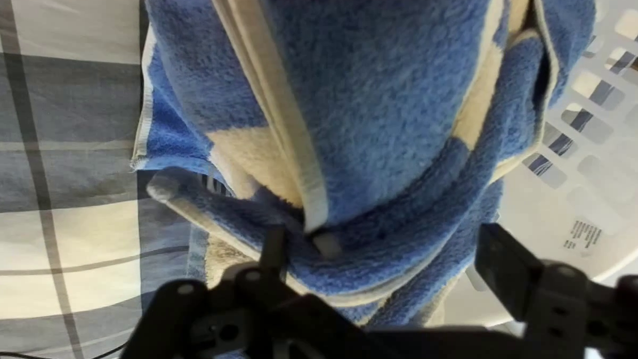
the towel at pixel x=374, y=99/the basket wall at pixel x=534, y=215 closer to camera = towel
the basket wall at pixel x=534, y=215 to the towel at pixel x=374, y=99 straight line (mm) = 450
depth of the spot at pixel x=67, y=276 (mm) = 414
